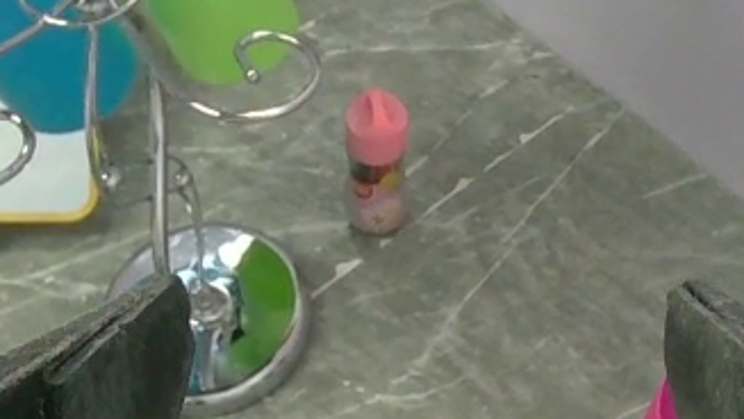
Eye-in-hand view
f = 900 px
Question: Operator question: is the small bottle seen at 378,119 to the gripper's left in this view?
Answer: yes

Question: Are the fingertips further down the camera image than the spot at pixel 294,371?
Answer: no

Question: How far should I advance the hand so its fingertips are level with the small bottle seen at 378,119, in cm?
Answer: 32.7 cm

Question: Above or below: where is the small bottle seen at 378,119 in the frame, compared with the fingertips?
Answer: above

